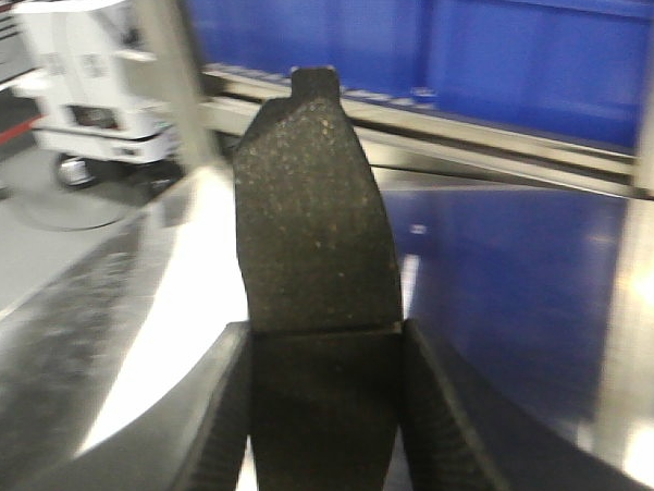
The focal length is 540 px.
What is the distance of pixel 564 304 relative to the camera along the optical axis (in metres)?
0.462

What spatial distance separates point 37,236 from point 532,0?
2.352m

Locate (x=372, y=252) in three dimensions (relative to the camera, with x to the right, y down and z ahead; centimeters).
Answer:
(0.9, 0.1, 11.1)

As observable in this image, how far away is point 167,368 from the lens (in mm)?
441

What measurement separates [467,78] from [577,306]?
34.2cm

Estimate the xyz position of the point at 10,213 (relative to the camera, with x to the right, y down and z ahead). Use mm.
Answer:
(-1415, -142, 2412)

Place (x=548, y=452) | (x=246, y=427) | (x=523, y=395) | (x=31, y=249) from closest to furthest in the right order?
(x=548, y=452)
(x=246, y=427)
(x=523, y=395)
(x=31, y=249)

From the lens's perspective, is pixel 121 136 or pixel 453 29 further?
pixel 121 136

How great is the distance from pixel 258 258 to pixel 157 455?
50 millimetres

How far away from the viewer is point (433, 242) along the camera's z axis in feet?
1.832

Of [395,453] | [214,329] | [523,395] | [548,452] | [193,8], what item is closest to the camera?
[548,452]

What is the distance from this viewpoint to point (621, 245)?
1.695 feet

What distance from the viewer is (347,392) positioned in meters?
0.116

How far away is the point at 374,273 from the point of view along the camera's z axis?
11.1cm

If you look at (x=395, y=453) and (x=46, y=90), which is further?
(x=46, y=90)

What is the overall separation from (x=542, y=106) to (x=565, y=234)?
19.2cm

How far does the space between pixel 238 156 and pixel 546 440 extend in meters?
0.079

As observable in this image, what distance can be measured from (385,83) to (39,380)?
1.888ft

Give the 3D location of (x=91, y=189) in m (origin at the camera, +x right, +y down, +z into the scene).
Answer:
(-1.086, -0.257, 2.483)

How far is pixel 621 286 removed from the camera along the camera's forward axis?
46.9 centimetres

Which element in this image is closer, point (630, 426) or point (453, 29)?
point (630, 426)

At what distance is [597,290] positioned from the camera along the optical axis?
0.471 meters

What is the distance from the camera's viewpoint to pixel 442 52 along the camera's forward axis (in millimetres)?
669
